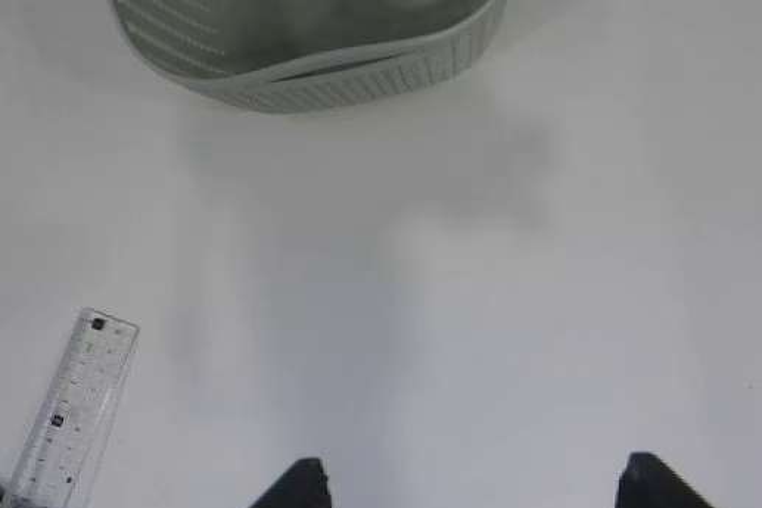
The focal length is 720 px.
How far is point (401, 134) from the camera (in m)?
0.345
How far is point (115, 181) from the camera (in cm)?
35.3
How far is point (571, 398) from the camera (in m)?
0.344
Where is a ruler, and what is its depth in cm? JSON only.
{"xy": [67, 443], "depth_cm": 35.5}
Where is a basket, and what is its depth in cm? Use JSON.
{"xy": [326, 61], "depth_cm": 24.5}
